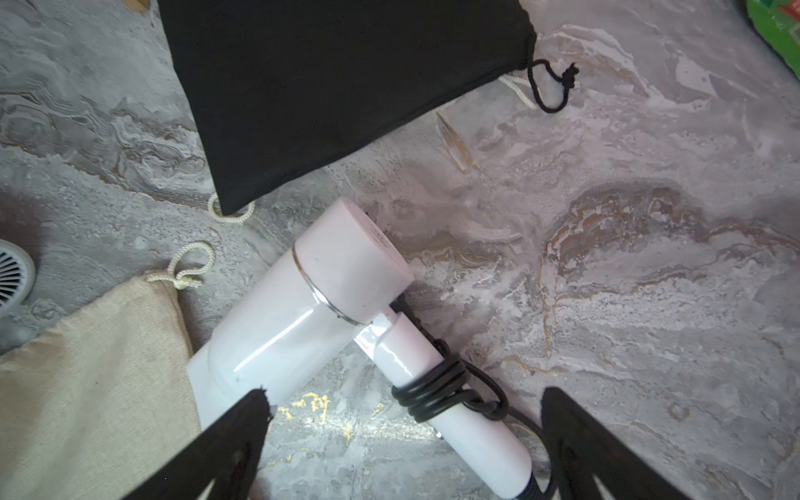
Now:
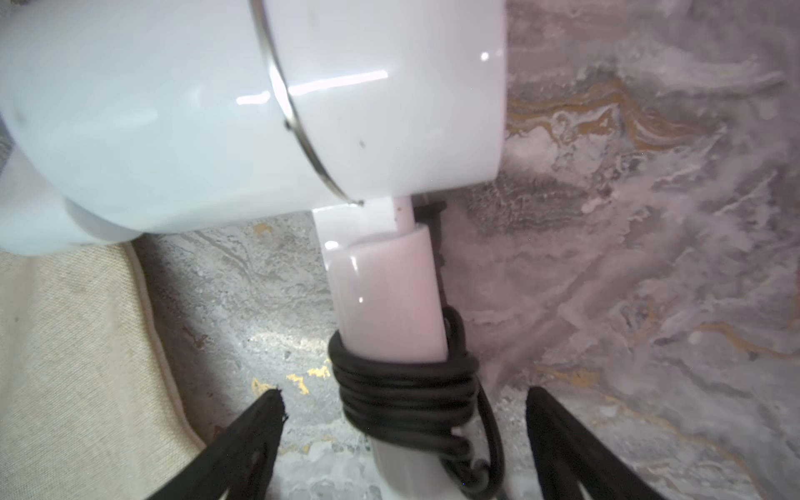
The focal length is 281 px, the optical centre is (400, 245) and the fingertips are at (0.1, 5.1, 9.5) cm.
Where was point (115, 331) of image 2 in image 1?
[172, 385]
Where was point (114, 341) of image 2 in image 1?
[169, 391]
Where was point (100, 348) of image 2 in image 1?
[158, 397]
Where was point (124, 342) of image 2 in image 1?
[179, 390]
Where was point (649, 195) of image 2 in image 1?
[471, 290]
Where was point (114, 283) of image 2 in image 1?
[176, 353]
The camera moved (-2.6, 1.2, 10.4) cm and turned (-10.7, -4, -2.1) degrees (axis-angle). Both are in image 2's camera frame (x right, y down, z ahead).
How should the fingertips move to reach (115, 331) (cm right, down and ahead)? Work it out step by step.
Match in image 1: (172, 385)
Lens distortion: small
Corrected for the turn = (172, 385) rotated by (10.7, 4, 2.1) degrees = (213, 312)
Parallax in x = 213 - 115 = 98 px
Pixels from centre = 213 - 400 = -187 px
Depth = (focal length · move right - pixels from centre · move ahead) / parallax = (281 · (-2.6) - (-187) · 10.4) / 98 = (-730.6 - (-1944.8)) / 98 = 1214.2 / 98 = 12.4 cm
Right of the camera ≈ -12.6 cm
Down from the camera ≈ 3.6 cm
From the fingertips = (right, down, depth) - fingertips = (-12.6, 3.6, 12.4) - (0.1, 5.1, 9.5) = (-12.7, -1.5, 2.9) cm
Between the fingers? no
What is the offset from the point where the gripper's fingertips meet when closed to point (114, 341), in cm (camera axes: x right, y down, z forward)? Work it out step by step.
Match in image 1: (169, 391)
Lens distortion: small
Corrected for the turn = (169, 391) rotated by (10.7, 4, 2.1) degrees = (211, 317)
Parallax in x = 211 - 114 = 97 px
Pixels from centre = 211 - 400 = -189 px
Depth = (focal length · move right - pixels from centre · move ahead) / parallax = (281 · (-2.6) - (-189) · 10.4) / 97 = (-730.6 - (-1965.6)) / 97 = 1235 / 97 = 12.7 cm
Right of the camera ≈ -13.0 cm
Down from the camera ≈ 4.1 cm
From the fingertips = (right, down, depth) - fingertips = (-13.0, 4.1, 12.7) - (0.1, 5.1, 9.5) = (-13.1, -1.0, 3.2) cm
Between the fingers? no
